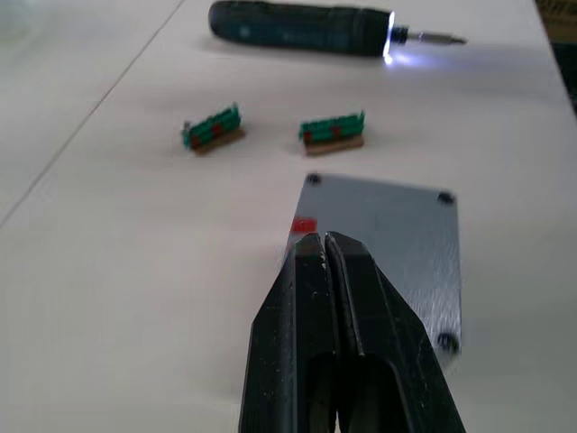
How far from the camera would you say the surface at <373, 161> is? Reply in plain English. From where the picture was taken, the surface at <373, 161> is about 9.9 in away.
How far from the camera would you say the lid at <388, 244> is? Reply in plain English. From where the picture was taken, the lid at <388, 244> is about 6.0 in away.
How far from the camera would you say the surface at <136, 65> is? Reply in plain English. From where the picture was taken, the surface at <136, 65> is about 13.4 in away.
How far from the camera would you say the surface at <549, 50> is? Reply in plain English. From where the picture was taken, the surface at <549, 50> is about 12.3 in away.
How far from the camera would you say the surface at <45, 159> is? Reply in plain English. From where the picture was taken, the surface at <45, 159> is about 10.7 in away.
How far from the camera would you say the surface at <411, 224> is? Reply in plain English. From where the picture was taken, the surface at <411, 224> is about 6.2 in away.
